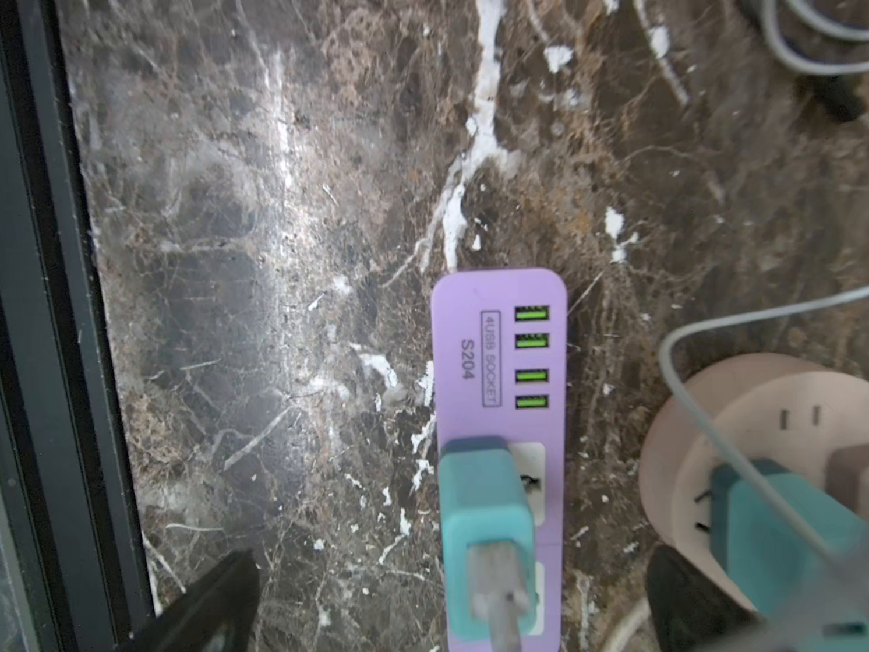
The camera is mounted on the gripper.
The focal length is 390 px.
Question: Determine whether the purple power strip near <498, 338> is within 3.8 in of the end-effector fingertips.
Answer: yes

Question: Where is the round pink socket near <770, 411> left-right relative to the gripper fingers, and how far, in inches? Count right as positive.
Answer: +4.9

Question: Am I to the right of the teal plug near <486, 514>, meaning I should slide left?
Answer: no

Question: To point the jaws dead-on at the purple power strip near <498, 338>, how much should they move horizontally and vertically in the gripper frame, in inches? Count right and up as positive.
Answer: +0.7, +1.0

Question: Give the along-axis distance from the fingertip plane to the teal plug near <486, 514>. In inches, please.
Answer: 0.5

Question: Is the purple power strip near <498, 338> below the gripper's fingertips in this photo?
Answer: no

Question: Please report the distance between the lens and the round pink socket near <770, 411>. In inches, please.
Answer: 5.9

